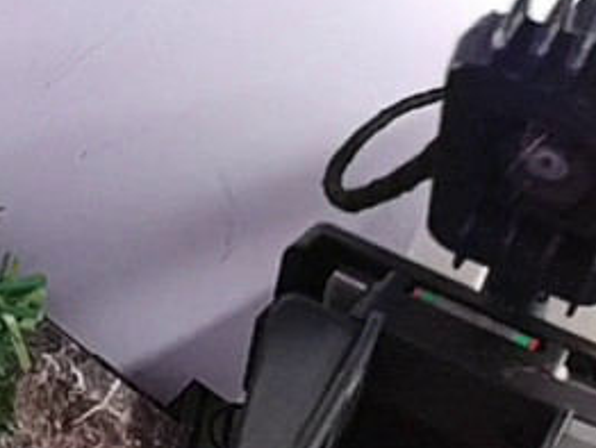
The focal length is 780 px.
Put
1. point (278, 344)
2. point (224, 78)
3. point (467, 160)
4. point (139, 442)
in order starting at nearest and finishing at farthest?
point (467, 160) → point (278, 344) → point (139, 442) → point (224, 78)

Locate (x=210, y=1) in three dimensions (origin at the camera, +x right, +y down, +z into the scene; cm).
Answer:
(-7.2, -18.1, 61.6)

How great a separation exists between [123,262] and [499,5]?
0.393 meters

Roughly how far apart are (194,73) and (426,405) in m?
0.514

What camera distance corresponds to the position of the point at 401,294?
0.549 feet

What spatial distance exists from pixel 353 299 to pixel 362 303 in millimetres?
12

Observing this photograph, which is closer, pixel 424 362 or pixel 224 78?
pixel 424 362

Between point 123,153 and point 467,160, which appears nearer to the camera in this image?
point 467,160

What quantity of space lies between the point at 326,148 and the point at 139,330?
9.41 inches

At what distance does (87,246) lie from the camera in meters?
0.680

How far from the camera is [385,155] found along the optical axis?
64.1 centimetres

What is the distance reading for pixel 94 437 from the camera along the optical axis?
54.7 cm

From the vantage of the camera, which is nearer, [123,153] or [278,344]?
[278,344]

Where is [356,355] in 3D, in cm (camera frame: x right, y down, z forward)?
(1.1, 2.6, 15.0)

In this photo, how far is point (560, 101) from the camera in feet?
0.335

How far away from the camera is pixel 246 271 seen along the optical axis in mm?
686

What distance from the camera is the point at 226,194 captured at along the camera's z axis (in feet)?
2.182

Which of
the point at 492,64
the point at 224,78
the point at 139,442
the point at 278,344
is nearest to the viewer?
the point at 492,64

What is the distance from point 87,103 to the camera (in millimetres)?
642

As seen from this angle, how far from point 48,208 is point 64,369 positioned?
15.8cm

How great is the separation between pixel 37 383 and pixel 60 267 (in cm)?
16.2

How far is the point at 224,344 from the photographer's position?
0.707 metres

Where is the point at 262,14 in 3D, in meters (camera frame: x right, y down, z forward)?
(-0.029, -0.170, 0.619)
